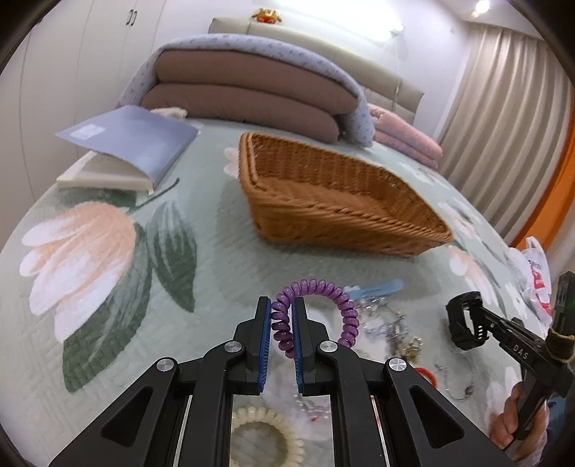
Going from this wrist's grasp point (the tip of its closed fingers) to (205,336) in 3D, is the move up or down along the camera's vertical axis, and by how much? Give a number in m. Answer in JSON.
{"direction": "down", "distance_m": 0.027}

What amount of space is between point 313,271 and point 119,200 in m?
0.233

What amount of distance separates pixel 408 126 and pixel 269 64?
1.096 m

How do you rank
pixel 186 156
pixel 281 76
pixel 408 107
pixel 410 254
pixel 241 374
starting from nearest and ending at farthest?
pixel 241 374, pixel 410 254, pixel 186 156, pixel 281 76, pixel 408 107

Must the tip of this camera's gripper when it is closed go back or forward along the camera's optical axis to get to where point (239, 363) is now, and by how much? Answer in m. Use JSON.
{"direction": "back", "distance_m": 0.055}

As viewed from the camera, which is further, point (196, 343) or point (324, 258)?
point (324, 258)

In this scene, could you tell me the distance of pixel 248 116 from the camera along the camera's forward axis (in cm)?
55.2

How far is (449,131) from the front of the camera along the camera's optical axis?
1575mm

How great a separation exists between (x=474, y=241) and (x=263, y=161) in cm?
62.2

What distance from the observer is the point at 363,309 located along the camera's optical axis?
19.4 centimetres

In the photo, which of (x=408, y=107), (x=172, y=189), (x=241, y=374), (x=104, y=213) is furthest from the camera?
(x=408, y=107)

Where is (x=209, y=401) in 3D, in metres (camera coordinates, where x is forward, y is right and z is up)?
(0.051, -0.022, -0.046)

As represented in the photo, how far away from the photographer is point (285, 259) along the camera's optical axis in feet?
0.701

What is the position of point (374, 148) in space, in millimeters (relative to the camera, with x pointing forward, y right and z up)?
(906, 428, 458)

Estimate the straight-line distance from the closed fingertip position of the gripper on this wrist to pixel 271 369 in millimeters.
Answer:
49

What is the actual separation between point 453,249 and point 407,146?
114.3cm

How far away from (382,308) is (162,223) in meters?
0.236

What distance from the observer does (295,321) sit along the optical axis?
0.330ft

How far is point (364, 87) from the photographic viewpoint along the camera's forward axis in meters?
1.374

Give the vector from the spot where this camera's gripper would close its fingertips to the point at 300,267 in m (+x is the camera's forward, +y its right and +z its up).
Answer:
(0.082, 0.017, 0.014)

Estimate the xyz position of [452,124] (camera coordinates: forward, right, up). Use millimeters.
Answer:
(1517, 1737, 1242)

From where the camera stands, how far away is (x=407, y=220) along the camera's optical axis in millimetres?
318

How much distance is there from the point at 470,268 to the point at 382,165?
467mm

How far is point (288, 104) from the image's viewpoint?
1.820ft

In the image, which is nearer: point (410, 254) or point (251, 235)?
point (251, 235)

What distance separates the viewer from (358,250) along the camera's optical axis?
252mm

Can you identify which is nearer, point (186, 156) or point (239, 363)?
point (239, 363)
